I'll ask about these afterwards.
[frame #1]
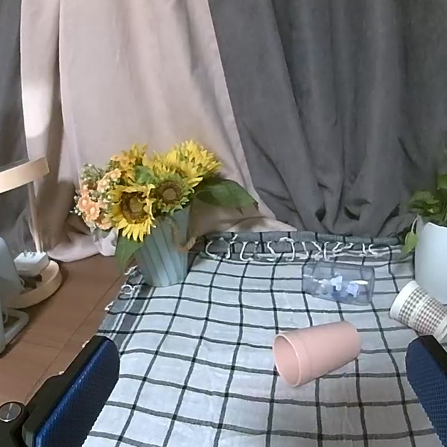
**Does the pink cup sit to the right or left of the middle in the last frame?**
right

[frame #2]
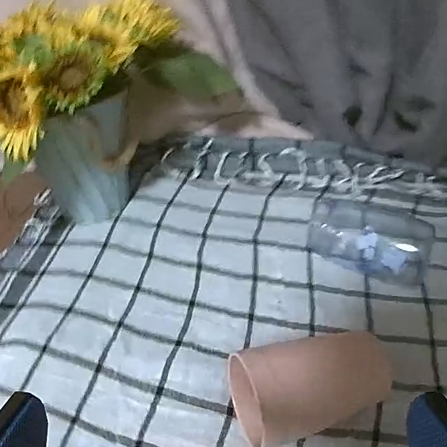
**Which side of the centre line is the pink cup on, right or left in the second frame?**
right

